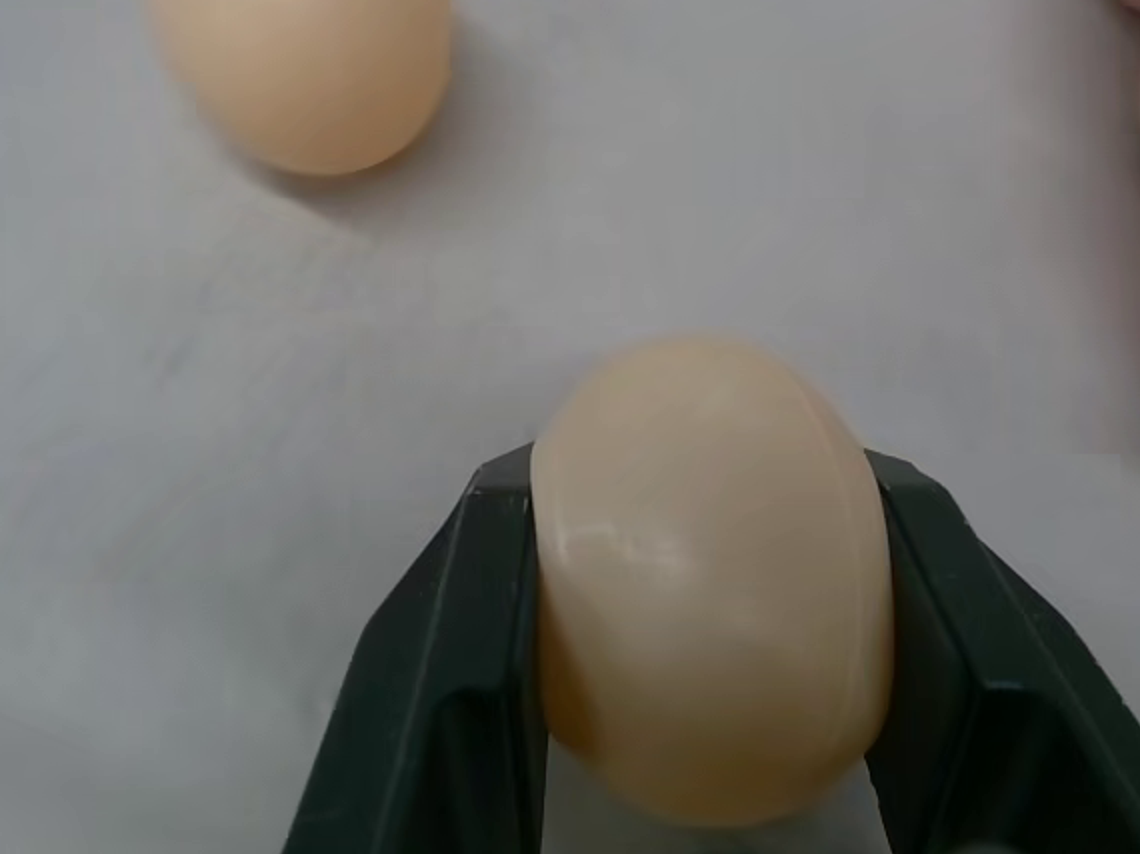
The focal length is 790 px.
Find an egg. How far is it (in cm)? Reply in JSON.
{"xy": [717, 603], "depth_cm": 6.7}
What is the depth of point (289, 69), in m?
0.106
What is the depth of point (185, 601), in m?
0.101
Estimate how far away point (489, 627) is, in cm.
6.3
